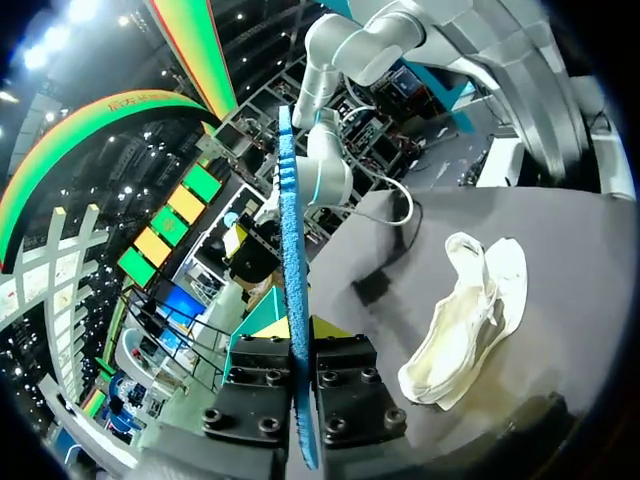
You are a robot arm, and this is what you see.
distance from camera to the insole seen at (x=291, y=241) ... 8.3cm
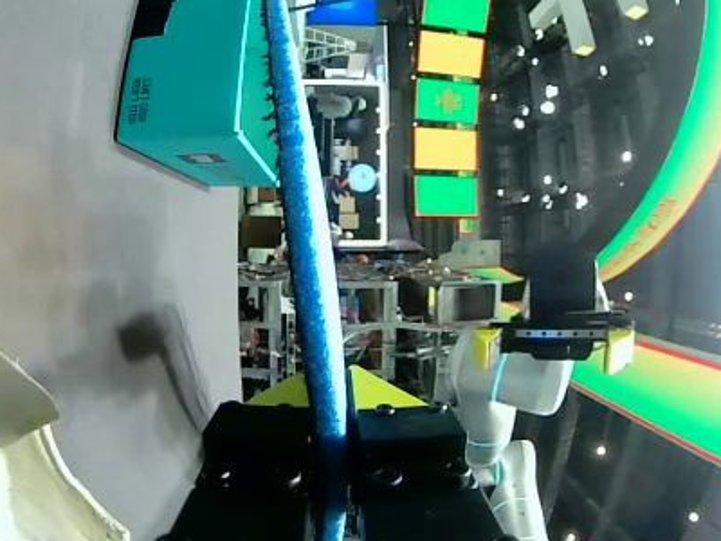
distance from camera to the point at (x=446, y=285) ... 247.6cm
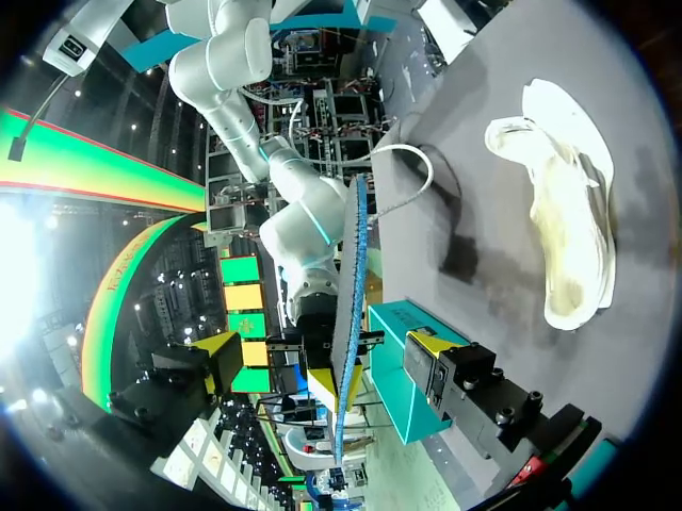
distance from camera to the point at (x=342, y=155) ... 247.3cm
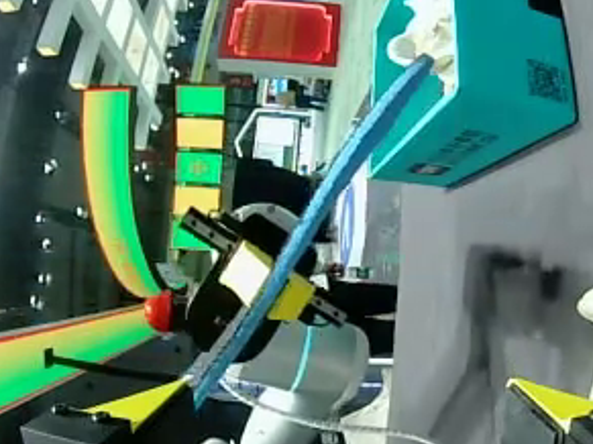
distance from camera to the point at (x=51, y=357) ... 636.2cm
